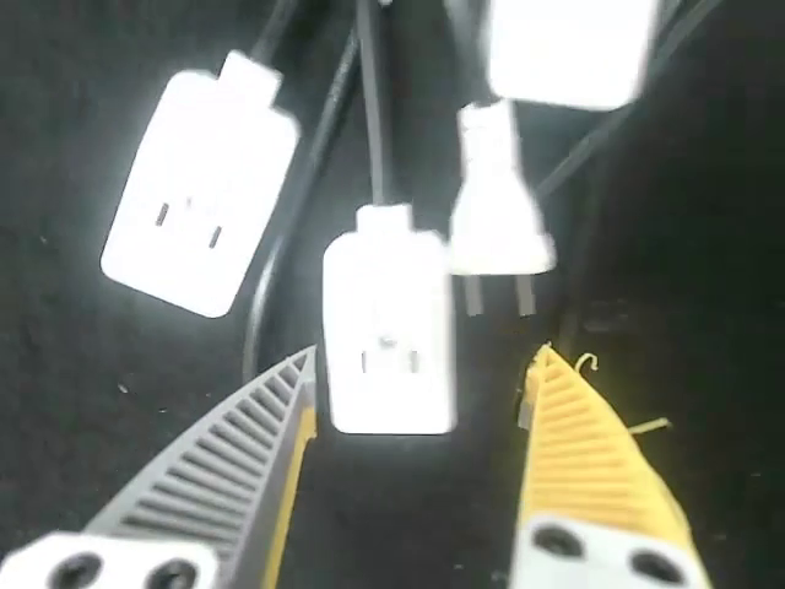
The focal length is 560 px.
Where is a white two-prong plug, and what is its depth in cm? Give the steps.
Pixel: (497, 221)
Edges: (502, 101), (502, 274)
Size in the image = 274 − 101 = 173 px
True size ≈ 3.7 cm
Depth = focal length × true size ÷ size in the image = 560 × 3.7 ÷ 173 = 12.0 cm
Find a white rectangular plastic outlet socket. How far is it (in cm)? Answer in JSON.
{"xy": [388, 306], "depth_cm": 12.8}
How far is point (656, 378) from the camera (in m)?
0.156
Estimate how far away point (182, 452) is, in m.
0.092
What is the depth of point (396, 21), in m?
0.121
